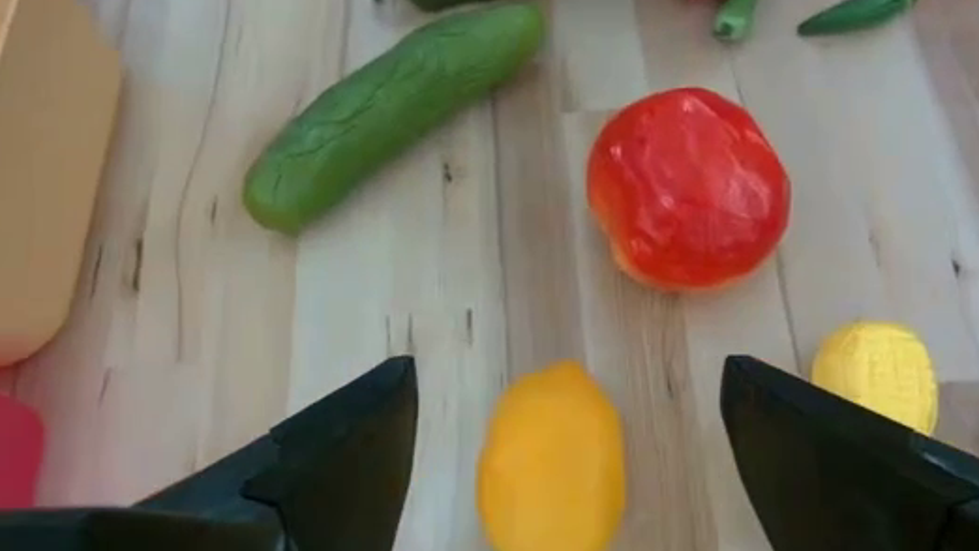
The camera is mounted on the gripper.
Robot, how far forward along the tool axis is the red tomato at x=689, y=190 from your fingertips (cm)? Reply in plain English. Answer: The gripper's remaining advance to be level with the red tomato at x=689, y=190 is 12.0 cm.
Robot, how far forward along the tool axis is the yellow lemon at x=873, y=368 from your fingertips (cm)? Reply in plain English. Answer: The gripper's remaining advance to be level with the yellow lemon at x=873, y=368 is 9.7 cm.
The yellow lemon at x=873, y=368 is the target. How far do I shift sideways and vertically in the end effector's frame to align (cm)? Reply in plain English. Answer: The alignment correction needed for the yellow lemon at x=873, y=368 in the gripper's frame is 11.8 cm right and 4.7 cm down.
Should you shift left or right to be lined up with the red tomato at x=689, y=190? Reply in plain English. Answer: The lateral correction needed for the red tomato at x=689, y=190 is to the right.
